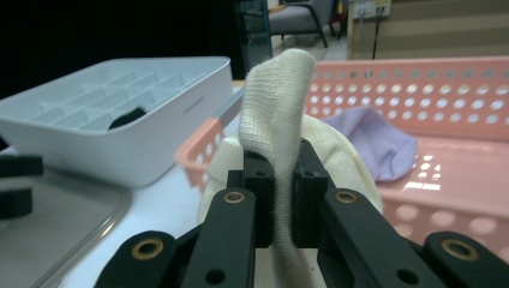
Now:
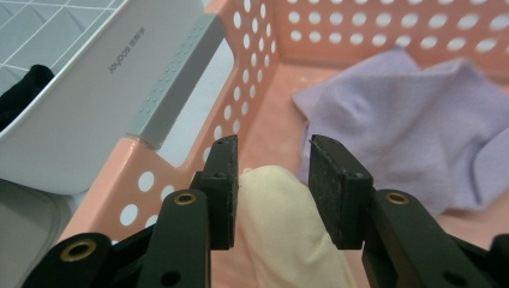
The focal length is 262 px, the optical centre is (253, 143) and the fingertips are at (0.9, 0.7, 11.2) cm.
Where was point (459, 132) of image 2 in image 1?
[380, 147]
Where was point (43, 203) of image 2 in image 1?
[112, 195]
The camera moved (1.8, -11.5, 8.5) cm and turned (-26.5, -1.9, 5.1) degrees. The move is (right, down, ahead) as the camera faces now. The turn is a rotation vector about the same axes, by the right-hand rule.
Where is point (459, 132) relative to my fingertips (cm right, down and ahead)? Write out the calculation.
In image 1: (380, 147)
Lens distortion: small
Without the rotation = (380, 147) rotated by (26.5, 1.9, -5.1) degrees = (401, 2)
Parallax in y = 2 - 132 = -130 px
Pixels from centre = 2 - 143 = -141 px
Depth = (focal length × move down - pixels from centre × move ahead) / parallax = (262 × (-11.5) - (-141) × 8.5) / (-130) = (-3013 - (-1198.5)) / (-130) = -1814.5 / (-130) = 14.0 cm
Right of the camera = (x - centre x) × depth / focal length = (459 - 253) × 14.0 / 262 = 11.0 cm
Down from the camera = (y - centre y) × depth / focal length = (132 - 143) × 14.0 / 262 = -0.6 cm
Offset = (right, down, depth) - fingertips = (11.0, -0.6, 14.0) - (0.9, 0.7, 11.2) = (10.1, -1.3, 2.8) cm
Is that point where the fingertips would close? no
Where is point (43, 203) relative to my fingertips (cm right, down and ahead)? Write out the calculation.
In image 1: (112, 195)
Lens distortion: small
Without the rotation = (112, 195) rotated by (26.5, 1.9, -5.1) degrees = (122, 84)
Parallax in y = 84 - 203 = -119 px
Pixels from centre = 84 - 143 = -59 px
Depth = (focal length × move down - pixels from centre × move ahead) / parallax = (262 × (-11.5) - (-59) × 8.5) / (-119) = (-3013 - (-501.5)) / (-119) = -2511.5 / (-119) = 21.1 cm
Right of the camera ≈ -17.1 cm
Down from the camera ≈ 4.9 cm
Offset = (right, down, depth) - fingertips = (-17.1, 4.9, 21.1) - (0.9, 0.7, 11.2) = (-18.0, 4.2, 9.9) cm
Is that point where the fingertips would close? no
